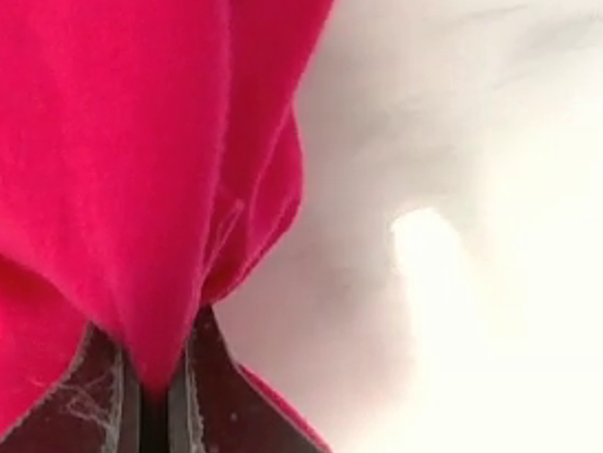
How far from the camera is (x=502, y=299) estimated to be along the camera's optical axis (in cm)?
21.8

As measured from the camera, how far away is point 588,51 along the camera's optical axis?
20.6cm

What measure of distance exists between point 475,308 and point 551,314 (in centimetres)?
1.7

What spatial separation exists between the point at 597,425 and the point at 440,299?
0.160ft

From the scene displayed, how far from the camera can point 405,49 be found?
0.207 metres

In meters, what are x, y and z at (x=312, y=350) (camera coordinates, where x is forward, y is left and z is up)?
(0.223, -0.002, -0.031)

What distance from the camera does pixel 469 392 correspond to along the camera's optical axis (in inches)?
8.79

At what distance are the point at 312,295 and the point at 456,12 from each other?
7.6cm

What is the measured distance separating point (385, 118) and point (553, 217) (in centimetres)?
4.6

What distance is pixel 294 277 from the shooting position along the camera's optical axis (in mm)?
219

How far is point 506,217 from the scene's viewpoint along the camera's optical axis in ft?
0.702

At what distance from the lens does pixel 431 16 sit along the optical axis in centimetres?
20.5

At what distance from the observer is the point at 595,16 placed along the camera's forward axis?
0.204 meters

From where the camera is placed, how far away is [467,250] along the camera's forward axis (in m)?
0.216

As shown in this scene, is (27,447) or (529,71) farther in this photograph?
(529,71)

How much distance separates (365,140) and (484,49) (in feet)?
0.111

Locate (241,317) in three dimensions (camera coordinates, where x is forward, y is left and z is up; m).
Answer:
(0.222, 0.016, -0.023)

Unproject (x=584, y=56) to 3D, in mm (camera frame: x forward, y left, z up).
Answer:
(206, -63, 39)

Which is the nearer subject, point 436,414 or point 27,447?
point 27,447

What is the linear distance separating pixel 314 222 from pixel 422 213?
0.026 m
